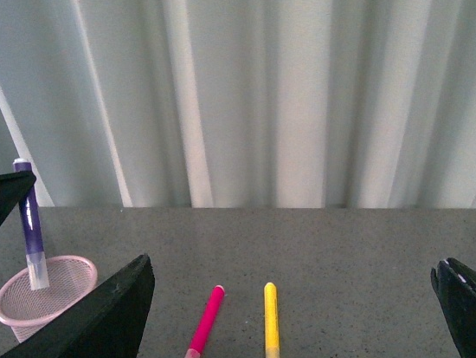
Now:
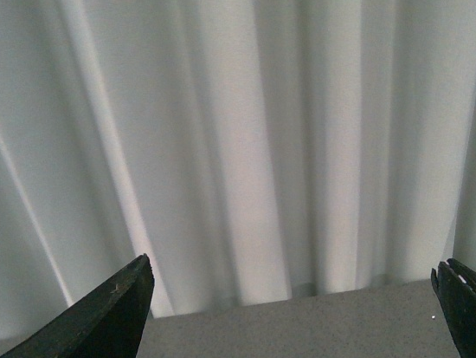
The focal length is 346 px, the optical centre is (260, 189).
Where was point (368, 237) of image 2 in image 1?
[409, 158]
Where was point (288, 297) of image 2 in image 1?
[322, 206]
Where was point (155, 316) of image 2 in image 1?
[195, 206]
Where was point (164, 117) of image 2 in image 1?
[232, 2]
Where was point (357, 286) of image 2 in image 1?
[389, 204]
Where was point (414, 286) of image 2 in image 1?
[445, 212]
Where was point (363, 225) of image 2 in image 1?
[406, 143]
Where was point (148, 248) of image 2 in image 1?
[200, 135]
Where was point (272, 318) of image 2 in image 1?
[305, 220]
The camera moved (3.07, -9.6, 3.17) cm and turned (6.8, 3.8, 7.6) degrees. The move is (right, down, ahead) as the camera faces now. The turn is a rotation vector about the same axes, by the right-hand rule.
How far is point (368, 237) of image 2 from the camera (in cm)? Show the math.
In image 1: (409, 158)
Lens distortion: small
Without the rotation = (409, 158) rotated by (-6.8, -3.8, -7.6) degrees = (379, 182)
Shift in y = 182 - 237 = -55 px
Pixels from centre = 182 - 189 = -7 px
Depth = (focal length * move down - pixels from centre * move ahead) / shift = (346 * (-9.6) - (-7) * 3.17) / (-55) = (-3321.6 - (-22.19)) / (-55) = -3299.41 / (-55) = 60.0 cm
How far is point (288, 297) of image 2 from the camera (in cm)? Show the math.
In image 1: (322, 206)
Lens distortion: small
Without the rotation = (322, 206) rotated by (-6.8, -3.8, -7.6) degrees = (304, 240)
Shift in y = 240 - 297 = -57 px
Pixels from centre = 240 - 189 = 51 px
Depth = (focal length * move down - pixels from centre * move ahead) / shift = (346 * (-9.6) - 51 * 3.17) / (-57) = (-3321.6 - 161.67) / (-57) = -3483.27 / (-57) = 61.1 cm
